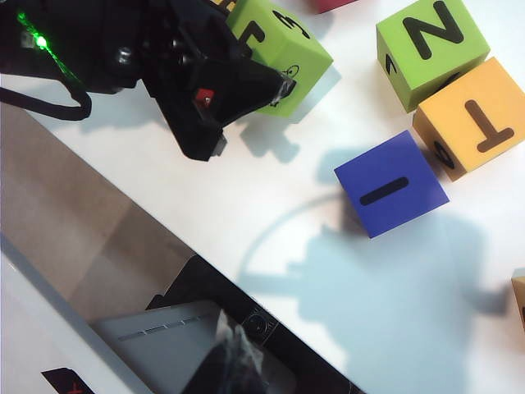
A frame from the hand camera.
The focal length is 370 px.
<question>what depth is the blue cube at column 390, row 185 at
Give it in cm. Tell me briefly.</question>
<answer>About 23.2 cm.</answer>
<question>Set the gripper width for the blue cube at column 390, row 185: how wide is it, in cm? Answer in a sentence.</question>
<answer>I'd say 5.1 cm.</answer>
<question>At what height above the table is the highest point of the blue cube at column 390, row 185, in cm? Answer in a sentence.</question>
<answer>Its top is 5.0 cm up.</answer>
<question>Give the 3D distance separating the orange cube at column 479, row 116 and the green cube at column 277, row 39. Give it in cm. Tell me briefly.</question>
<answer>12.6 cm</answer>
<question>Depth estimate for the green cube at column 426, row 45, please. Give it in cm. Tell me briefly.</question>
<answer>23.2 cm.</answer>
